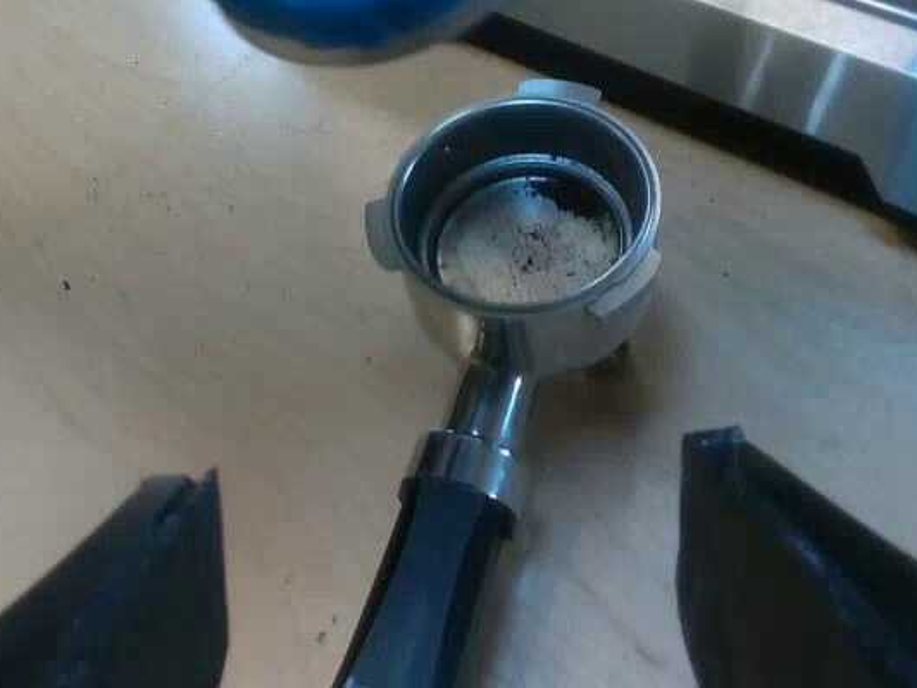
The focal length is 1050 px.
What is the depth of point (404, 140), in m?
0.337
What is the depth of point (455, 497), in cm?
21.7
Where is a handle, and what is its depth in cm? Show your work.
Position in the image: (452, 528)
Endpoints: (376, 577), (475, 611)
Size in the image = √((475 − 376)² + (611 − 577)²) = 105 px
Physical size ≈ 2.1 cm
Distance from the camera = focal length × physical size ÷ size in the image = 1050 × 2.1 ÷ 105 = 21.0 cm
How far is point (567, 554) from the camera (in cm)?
24.4
